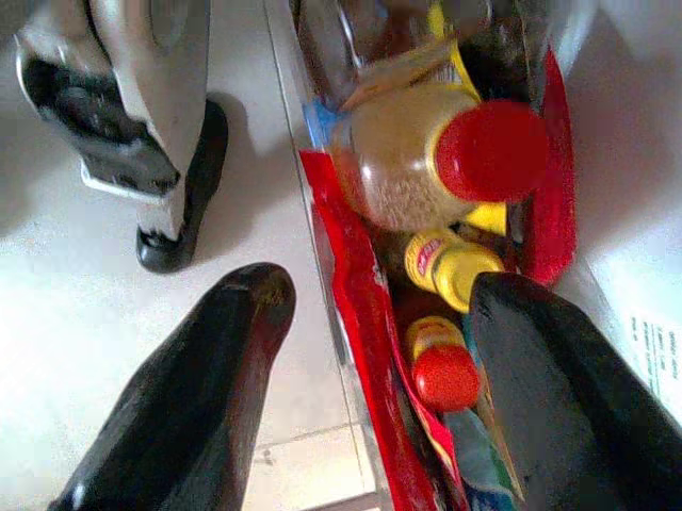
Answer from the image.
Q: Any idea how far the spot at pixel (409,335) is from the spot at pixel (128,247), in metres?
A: 0.441 metres
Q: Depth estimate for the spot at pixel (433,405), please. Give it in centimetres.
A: 22.9 centimetres
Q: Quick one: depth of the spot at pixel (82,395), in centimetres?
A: 61.4 centimetres
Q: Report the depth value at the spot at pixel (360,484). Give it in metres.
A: 0.691 metres
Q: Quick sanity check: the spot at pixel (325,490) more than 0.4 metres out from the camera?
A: yes
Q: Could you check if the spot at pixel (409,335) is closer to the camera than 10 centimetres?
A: no
